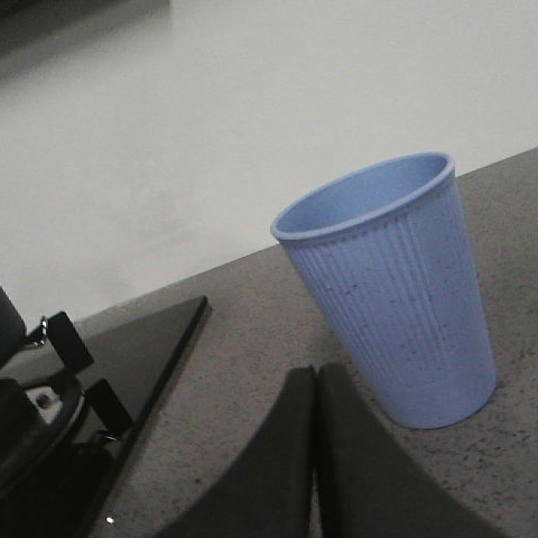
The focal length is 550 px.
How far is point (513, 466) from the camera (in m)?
0.205
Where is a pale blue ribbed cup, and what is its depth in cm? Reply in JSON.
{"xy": [389, 291], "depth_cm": 20.5}
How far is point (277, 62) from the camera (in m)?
0.521
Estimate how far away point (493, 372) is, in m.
0.245
